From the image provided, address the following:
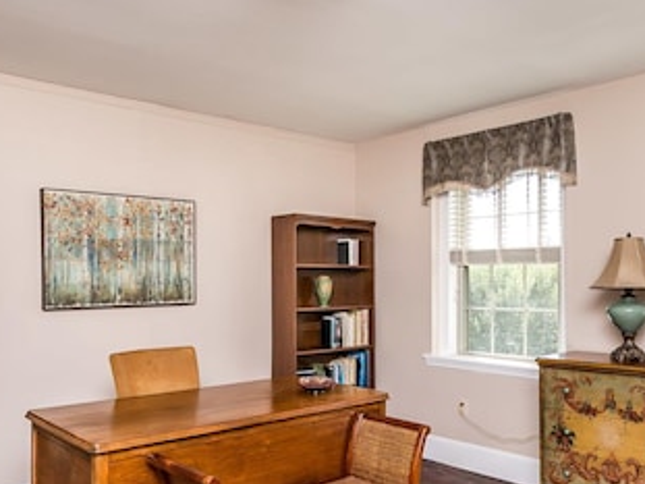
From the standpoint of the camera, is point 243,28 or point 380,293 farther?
point 380,293

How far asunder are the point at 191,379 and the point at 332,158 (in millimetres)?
2316

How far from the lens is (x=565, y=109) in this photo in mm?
3754

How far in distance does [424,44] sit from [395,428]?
1.77 meters

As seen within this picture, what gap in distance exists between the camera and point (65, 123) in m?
3.94

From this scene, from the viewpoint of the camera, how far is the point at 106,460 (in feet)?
7.35

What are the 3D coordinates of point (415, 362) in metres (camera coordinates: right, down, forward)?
(0.69, 0.88, 4.61)

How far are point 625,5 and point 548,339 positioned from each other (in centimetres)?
203

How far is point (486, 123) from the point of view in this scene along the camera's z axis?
166 inches

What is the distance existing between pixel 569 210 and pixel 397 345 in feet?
5.55

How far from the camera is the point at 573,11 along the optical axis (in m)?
2.66

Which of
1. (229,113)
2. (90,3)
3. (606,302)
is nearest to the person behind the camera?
(90,3)

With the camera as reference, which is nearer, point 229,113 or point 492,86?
point 492,86

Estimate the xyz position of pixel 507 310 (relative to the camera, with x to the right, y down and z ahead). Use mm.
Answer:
(1238, 456, 4169)

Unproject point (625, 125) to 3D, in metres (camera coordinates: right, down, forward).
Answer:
(1.66, -0.63, 3.43)

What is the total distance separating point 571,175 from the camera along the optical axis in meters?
3.66

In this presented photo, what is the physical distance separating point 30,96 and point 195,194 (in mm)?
1054

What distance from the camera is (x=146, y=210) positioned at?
4.14 meters

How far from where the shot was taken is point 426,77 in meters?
3.58

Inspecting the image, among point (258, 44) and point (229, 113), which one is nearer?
point (258, 44)

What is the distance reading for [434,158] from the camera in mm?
4497

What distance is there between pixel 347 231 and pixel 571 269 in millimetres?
1909

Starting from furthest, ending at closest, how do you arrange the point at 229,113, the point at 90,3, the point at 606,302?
1. the point at 229,113
2. the point at 606,302
3. the point at 90,3
